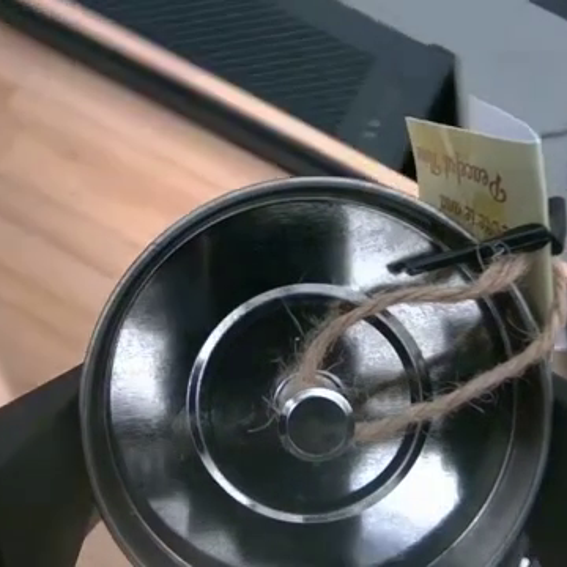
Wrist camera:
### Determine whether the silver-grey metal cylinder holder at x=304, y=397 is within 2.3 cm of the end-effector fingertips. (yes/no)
no

